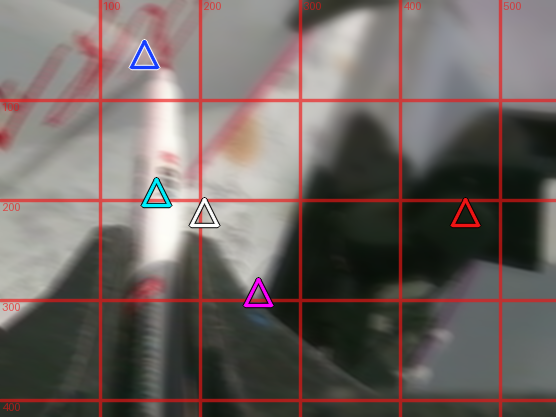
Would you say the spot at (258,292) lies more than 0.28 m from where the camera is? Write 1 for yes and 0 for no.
1
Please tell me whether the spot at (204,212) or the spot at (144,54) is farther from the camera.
spot at (204,212)
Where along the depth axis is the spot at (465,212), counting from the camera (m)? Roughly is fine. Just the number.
0.42
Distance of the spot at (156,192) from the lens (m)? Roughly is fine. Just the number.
0.15
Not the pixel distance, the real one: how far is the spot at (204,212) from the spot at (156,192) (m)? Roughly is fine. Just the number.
0.30
